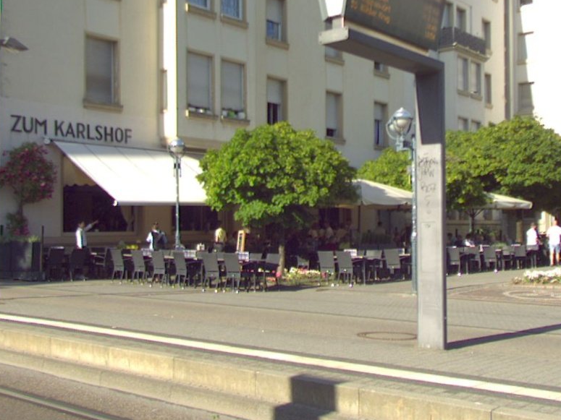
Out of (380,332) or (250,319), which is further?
(250,319)

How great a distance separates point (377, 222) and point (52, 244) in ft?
58.5

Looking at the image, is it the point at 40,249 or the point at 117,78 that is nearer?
the point at 40,249

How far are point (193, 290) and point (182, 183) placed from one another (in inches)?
235

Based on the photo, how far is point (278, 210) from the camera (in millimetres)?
18747

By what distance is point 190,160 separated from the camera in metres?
24.6

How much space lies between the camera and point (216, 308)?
39.3 ft

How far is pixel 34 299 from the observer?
1339cm

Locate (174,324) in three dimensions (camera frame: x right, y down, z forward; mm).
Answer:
(-1386, 1447, 9355)

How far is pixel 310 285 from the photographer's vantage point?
1894 centimetres

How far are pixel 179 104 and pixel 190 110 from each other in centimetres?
50

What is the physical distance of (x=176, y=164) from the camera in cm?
2367

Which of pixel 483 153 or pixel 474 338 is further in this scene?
pixel 483 153

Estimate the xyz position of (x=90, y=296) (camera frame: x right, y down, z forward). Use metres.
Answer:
(-3.83, 1.71, 14.46)

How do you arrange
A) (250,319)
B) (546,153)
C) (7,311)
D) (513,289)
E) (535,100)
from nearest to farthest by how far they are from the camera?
(250,319), (7,311), (513,289), (546,153), (535,100)

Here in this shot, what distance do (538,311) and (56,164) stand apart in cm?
1443

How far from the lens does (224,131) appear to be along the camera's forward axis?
25.5 m

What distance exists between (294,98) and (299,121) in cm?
95

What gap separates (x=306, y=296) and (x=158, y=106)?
36.6ft

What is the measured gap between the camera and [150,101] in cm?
2395

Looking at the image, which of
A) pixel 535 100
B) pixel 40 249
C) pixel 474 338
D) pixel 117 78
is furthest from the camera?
pixel 535 100

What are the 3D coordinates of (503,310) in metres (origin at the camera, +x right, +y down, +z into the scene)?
(3.78, 1.66, 12.38)

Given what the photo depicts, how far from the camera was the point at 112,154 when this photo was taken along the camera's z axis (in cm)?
2200
